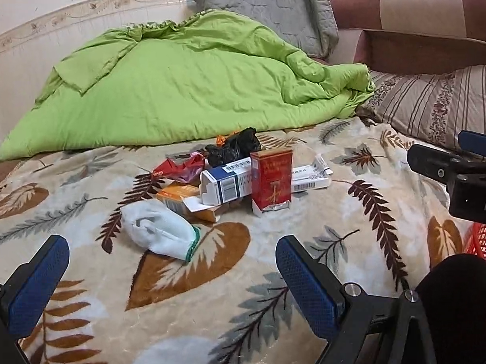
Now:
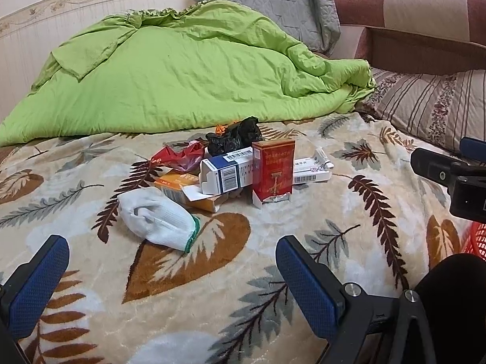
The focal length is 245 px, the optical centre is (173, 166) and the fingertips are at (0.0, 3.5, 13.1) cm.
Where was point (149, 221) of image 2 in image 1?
[151, 232]
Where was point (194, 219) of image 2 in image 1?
[195, 229]
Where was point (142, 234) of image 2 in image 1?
[144, 245]
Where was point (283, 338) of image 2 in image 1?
[282, 343]
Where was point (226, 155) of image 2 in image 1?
[225, 166]
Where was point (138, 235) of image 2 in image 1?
[140, 245]
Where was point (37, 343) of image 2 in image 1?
[44, 349]
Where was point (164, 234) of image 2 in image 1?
[166, 244]
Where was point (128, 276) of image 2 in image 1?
[131, 285]
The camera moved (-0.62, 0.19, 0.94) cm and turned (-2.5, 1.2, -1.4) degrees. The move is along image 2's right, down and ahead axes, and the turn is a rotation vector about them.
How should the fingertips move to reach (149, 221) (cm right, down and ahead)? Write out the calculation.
Match in image 1: (151, 232)
Lens distortion: small
Corrected for the turn = (151, 232) rotated by (2.5, -1.2, 1.4) degrees = (145, 220)
Disparity in x = 145 − 149 = -4 px, too small to triangulate
Estimated depth ≈ 25.7 cm
Right of the camera ≈ -2.6 cm
Down from the camera ≈ 5.9 cm
Offset = (right, down, depth) − fingertips = (-2.6, 5.9, 25.7) − (0.0, 3.5, 13.1) = (-2.6, 2.4, 12.6) cm
Between the fingers? no
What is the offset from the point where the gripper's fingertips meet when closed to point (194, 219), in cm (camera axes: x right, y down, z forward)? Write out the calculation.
Match in image 1: (195, 229)
Lens distortion: small
Corrected for the turn = (195, 229) rotated by (2.5, -1.2, 1.4) degrees = (188, 218)
Disparity in x = 188 − 194 = -6 px, too small to triangulate
Estimated depth ≈ 26.0 cm
Right of the camera = (x − centre x) × depth ÷ focal length = (194 − 173) × 26.0 ÷ 245 = 2.2 cm
Down from the camera = (y − centre y) × depth ÷ focal length = (219 − 166) × 26.0 ÷ 245 = 5.6 cm
Offset = (right, down, depth) − fingertips = (2.2, 5.6, 26.0) − (0.0, 3.5, 13.1) = (2.2, 2.1, 12.9) cm
Between the fingers? no
